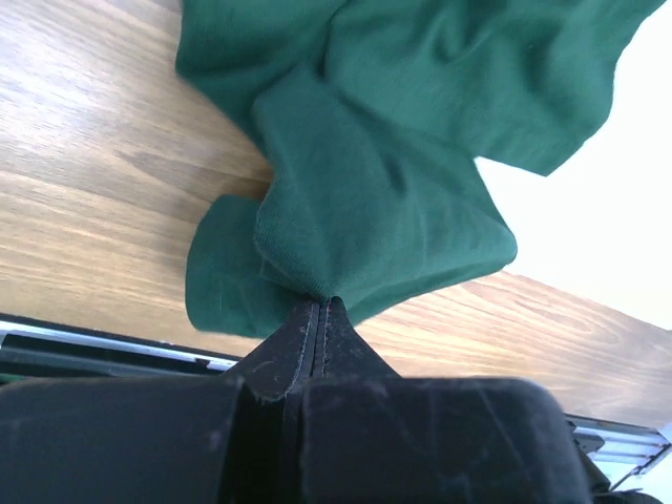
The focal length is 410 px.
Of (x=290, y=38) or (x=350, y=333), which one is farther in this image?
(x=290, y=38)

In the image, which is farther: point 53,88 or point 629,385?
point 629,385

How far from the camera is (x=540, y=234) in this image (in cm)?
31.5

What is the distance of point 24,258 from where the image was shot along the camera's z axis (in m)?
0.200

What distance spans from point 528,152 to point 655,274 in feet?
0.836

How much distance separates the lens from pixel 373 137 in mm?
219

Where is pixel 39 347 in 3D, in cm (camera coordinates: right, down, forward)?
(-16.8, 5.0, 22.8)

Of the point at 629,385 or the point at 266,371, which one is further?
the point at 629,385

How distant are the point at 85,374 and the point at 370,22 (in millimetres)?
253

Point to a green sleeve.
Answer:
(368,200)

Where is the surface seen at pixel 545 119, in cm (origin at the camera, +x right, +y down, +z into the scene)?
(12.5, -8.4, 24.7)

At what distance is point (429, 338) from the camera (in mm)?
339

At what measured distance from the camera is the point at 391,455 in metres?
0.030

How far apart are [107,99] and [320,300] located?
13.2cm

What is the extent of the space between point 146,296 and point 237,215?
0.075 m

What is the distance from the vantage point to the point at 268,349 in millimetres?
94

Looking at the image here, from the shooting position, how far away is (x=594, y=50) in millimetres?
231

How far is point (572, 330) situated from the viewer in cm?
40.8
